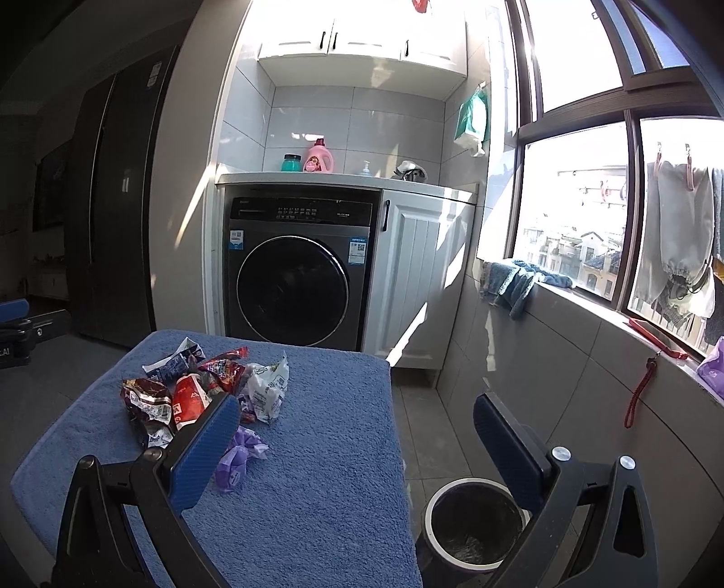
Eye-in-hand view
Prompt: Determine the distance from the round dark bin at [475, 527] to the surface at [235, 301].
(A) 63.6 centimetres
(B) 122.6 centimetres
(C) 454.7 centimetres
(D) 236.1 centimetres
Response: B

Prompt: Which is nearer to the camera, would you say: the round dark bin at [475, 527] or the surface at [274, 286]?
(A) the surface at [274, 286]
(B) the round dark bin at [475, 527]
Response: B

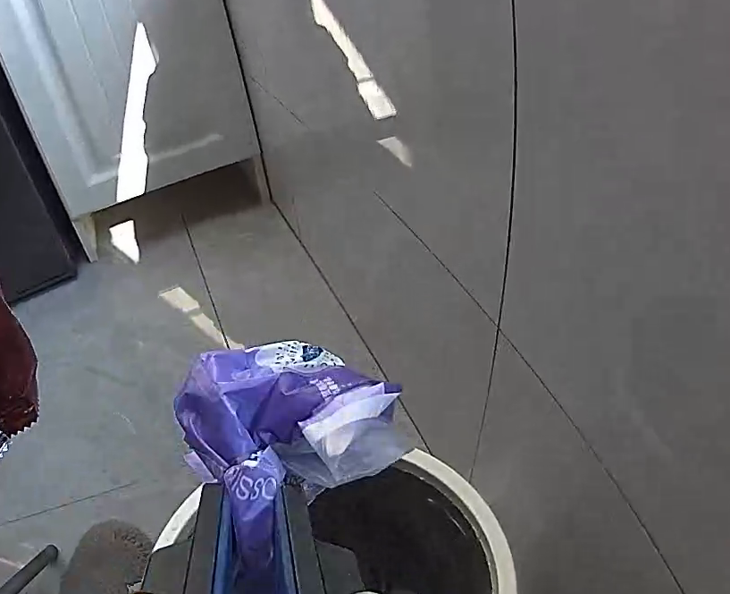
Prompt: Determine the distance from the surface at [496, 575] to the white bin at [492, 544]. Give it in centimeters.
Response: 2.2 centimetres.

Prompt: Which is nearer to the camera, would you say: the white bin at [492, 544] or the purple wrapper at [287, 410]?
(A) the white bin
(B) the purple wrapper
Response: B

